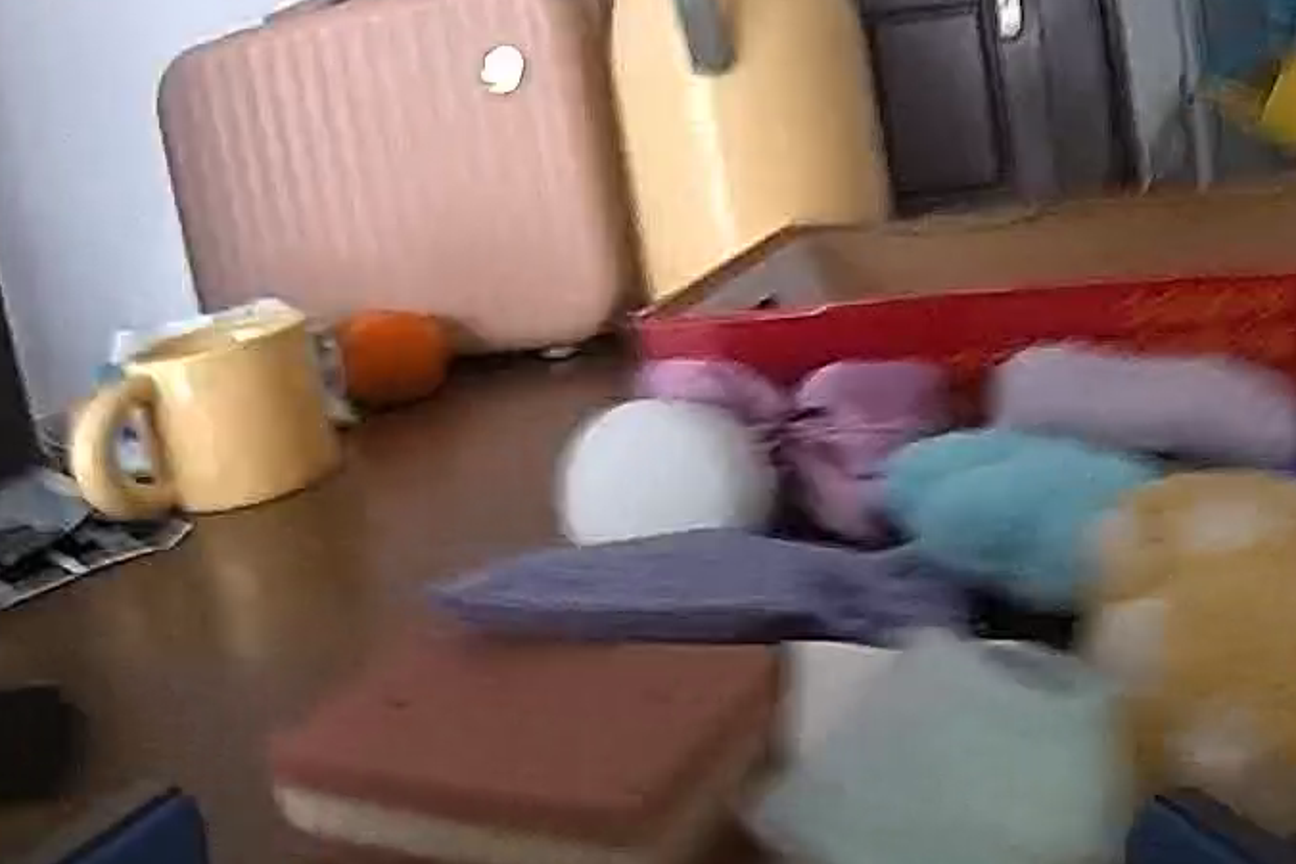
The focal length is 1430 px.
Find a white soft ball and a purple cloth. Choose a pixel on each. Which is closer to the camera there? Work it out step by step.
White soft ball: pixel (647, 466), depth: about 42.3 cm
Purple cloth: pixel (689, 587), depth: about 35.3 cm
Compare the depths: 35.3 < 42.3
Closer to the camera: purple cloth
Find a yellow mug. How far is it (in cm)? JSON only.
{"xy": [231, 414], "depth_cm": 64.0}
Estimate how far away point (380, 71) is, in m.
0.812
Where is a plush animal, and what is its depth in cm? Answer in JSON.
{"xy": [1231, 613], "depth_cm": 25.7}
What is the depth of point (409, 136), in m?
0.821
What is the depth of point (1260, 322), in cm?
44.1
